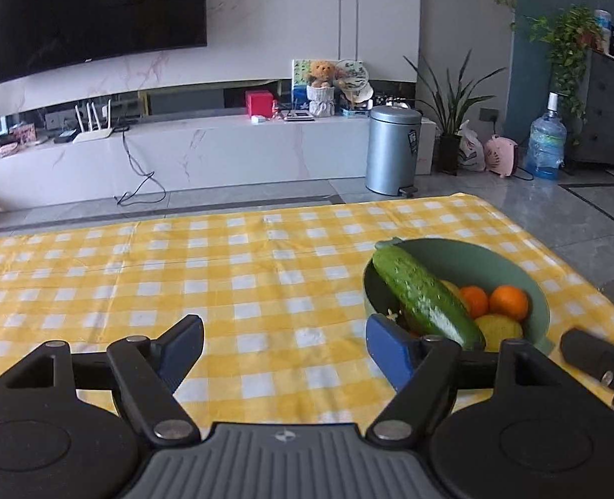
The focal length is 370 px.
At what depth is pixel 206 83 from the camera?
1.774 metres

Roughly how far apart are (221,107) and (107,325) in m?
1.728

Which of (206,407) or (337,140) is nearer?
(206,407)

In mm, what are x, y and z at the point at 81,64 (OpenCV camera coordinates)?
(-1175, -965, 1514)

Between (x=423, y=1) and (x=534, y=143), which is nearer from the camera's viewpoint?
(x=423, y=1)

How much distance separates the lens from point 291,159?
182.6 centimetres

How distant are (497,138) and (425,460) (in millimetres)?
2432

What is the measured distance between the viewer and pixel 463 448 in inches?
2.17

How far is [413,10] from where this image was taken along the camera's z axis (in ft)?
5.836

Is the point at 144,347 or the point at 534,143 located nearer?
the point at 144,347

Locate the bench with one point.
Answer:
[182, 278]

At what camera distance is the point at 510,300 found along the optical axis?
0.344m

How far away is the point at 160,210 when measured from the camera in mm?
1585

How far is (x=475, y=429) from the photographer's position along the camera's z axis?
5.9 cm

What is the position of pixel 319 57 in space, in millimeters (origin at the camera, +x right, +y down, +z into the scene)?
(81, -1037, 1828)

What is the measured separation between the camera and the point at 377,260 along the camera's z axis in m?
0.364

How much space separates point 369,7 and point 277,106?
0.783 meters

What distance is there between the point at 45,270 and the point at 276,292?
361 millimetres
